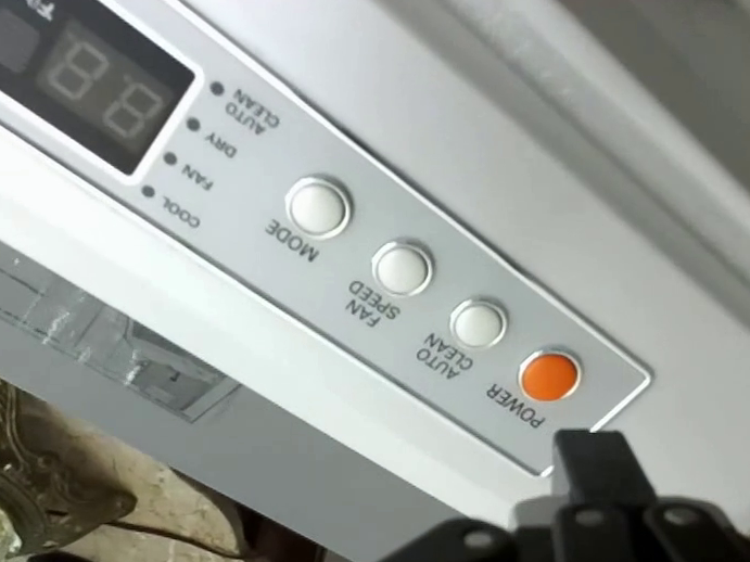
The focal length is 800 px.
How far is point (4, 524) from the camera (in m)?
0.632
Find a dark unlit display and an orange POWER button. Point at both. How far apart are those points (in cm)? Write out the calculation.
Dark unlit display: at (79, 76), depth ≈ 17.7 cm
Orange POWER button: at (549, 377), depth ≈ 22.6 cm
Difference across the image ≈ 12.9 cm
Depth difference = 22.6 - 17.7 = 4.9 cm
Distance = √(difference across the image² + depth difference²) = √(12.9² + 4.9²) = 13.8 cm
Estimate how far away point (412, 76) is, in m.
0.181
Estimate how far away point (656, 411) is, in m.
0.236
